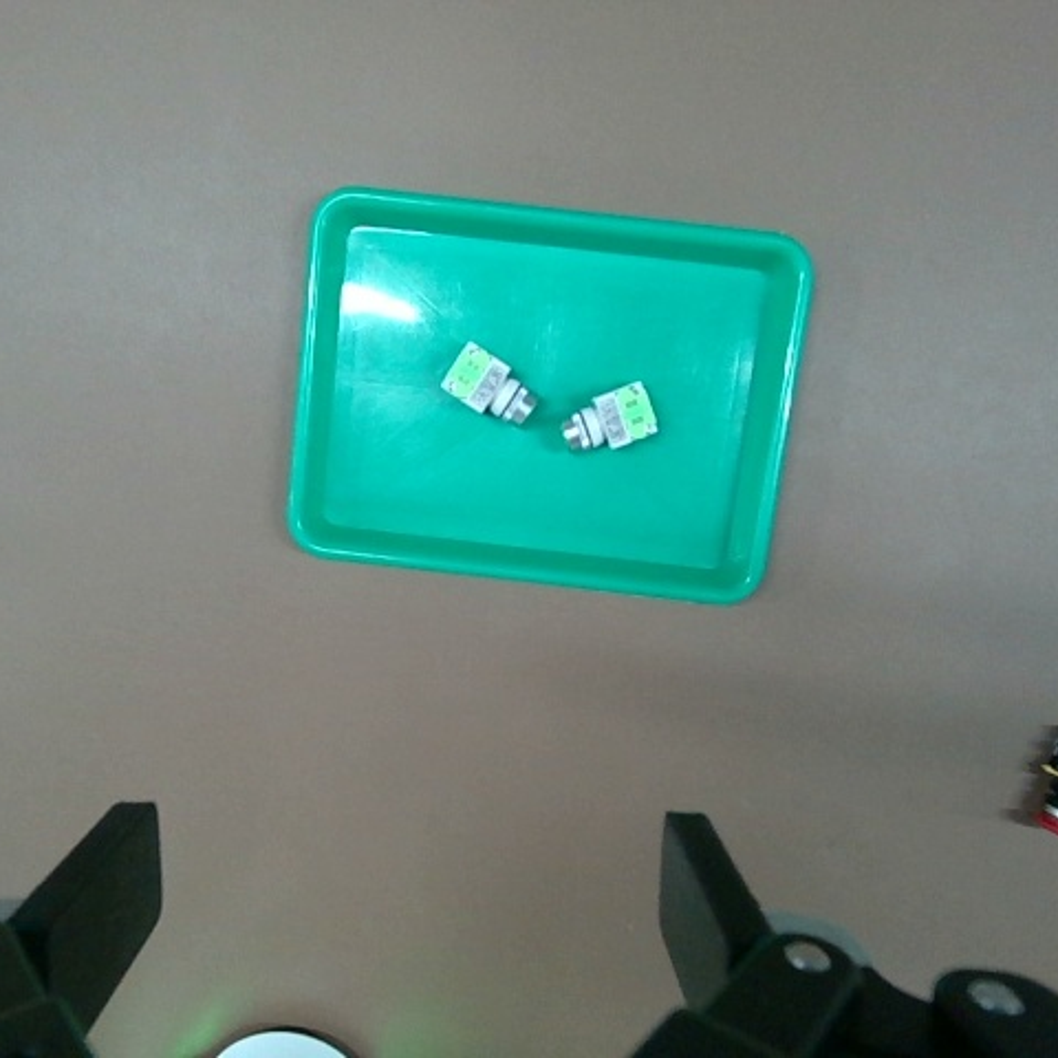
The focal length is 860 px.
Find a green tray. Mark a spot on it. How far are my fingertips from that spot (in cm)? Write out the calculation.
Where the fingertips would meet: pixel (411, 861), depth ≈ 16.4 cm
Green tray: pixel (598, 303), depth ≈ 59.6 cm
Ahead = object depth − fingertip depth = 59.6 − 16.4 = 43.2 cm
Right of the fingertips ≈ 10.3 cm
Down from the fingertips ≈ -22.6 cm
Distance = √(ahead² + right² + down²) = √(43.2² + 10.3² + (-22.6)²) = 49.8 cm
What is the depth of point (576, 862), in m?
0.666
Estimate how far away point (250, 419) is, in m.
0.618
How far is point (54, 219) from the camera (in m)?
0.598
